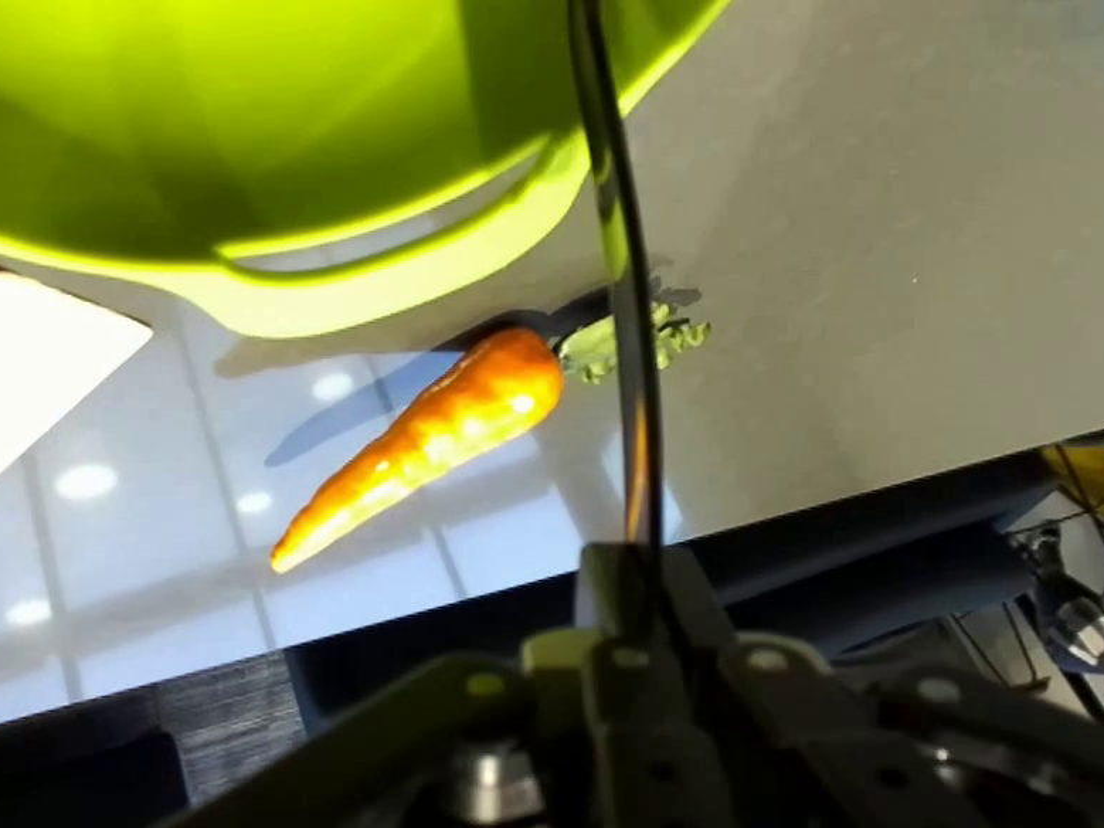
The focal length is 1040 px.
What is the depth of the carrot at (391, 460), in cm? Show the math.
Actual size ≈ 12.7 cm
Edges: (285, 532), (551, 354)
Apparent size = sqrt((551 - 285)^2 + (532 - 354)^2) = 320 px
Distance from the camera = focal length * actual size / apparent size = 1040 * 12.7 / 320 = 41.3 cm
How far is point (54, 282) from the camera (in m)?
0.319
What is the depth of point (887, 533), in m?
2.129
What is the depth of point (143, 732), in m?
3.222
